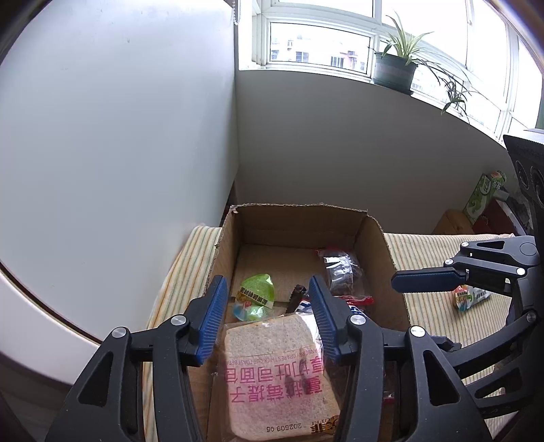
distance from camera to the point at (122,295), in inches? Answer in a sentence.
Along the camera's viewing axis, the point at (122,295) is 5.6 in out.

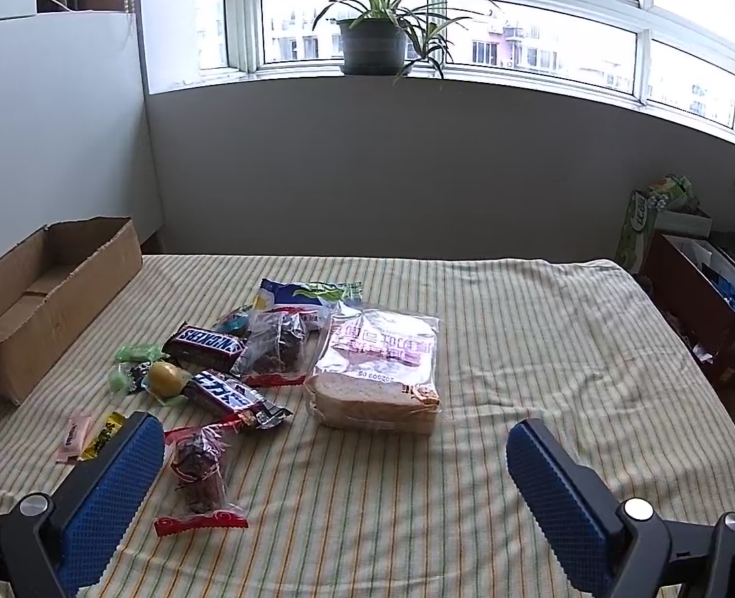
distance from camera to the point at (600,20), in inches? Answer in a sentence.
Along the camera's viewing axis, the point at (600,20) is 45.8 in out.

